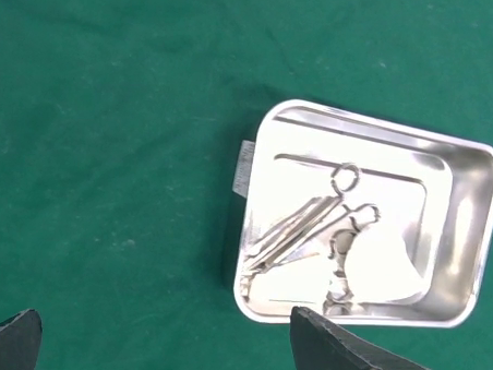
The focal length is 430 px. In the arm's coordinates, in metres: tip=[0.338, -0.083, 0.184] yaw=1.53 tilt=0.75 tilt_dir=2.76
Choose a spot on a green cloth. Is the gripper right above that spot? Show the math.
Green cloth: at (40, 132)
Spot straight below the gripper: (104, 245)
Error right in the picture ≈ -0.041 m
Error up in the picture ≈ 0.078 m
Picture right, in the arm's axes = (cos(yaw), sin(yaw)) = (cos(1.53), sin(1.53)) = (0.041, 0.999)
Picture up, in the arm's axes = (-sin(yaw), cos(yaw)) = (-0.999, 0.041)
Move = error right × picture right + error up × picture up = -0.041 × (0.041, 0.999) + 0.078 × (-0.999, 0.041) = (-0.080, -0.038) m
Goal = tip + move = (0.338, -0.083) + (-0.080, -0.038) = (0.258, -0.121) m
Distance to move = √((-0.080)² + (-0.038)²) = 0.089 m
Lined up (within 0.02 m)? 0.089 ≥ 0.02, so no
